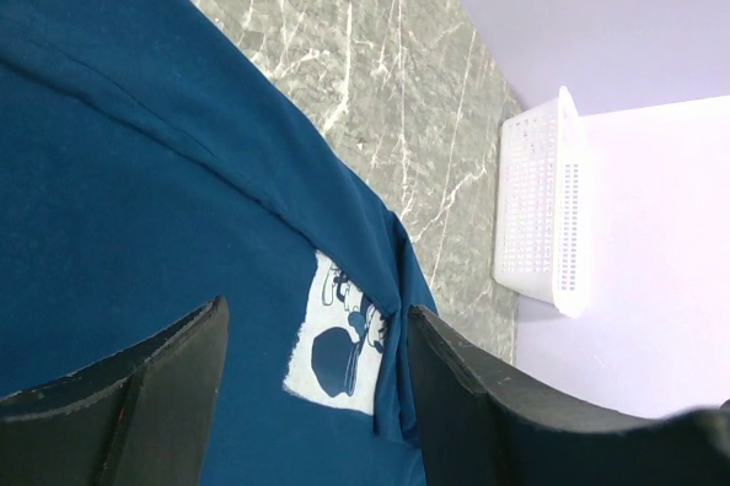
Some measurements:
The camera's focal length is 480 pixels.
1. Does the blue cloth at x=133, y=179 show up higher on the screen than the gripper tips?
Yes.
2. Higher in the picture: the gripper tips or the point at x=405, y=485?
The gripper tips.
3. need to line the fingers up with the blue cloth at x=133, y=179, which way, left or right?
Left.
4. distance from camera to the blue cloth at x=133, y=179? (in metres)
0.257 m.
